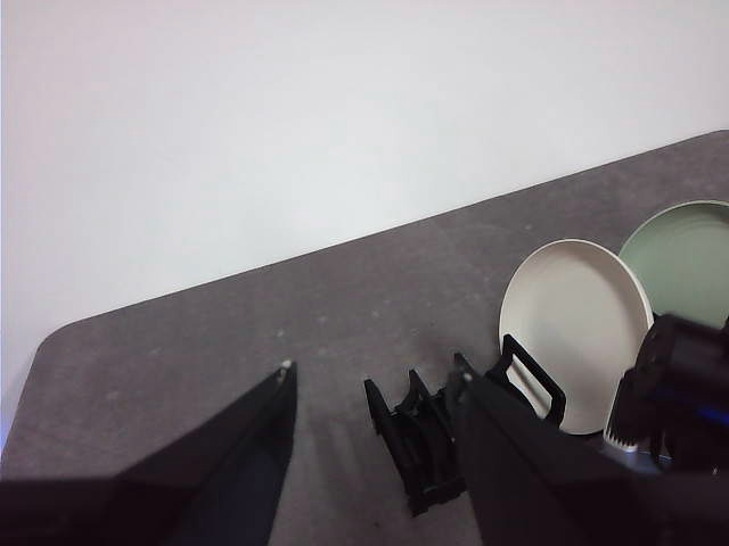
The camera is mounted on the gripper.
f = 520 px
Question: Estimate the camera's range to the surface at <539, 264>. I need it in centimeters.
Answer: 58.2

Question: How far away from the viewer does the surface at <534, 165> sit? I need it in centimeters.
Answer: 98.9

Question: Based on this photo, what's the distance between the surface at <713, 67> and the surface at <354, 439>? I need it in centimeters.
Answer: 98.0

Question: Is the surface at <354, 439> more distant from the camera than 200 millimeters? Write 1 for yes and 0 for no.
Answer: 1

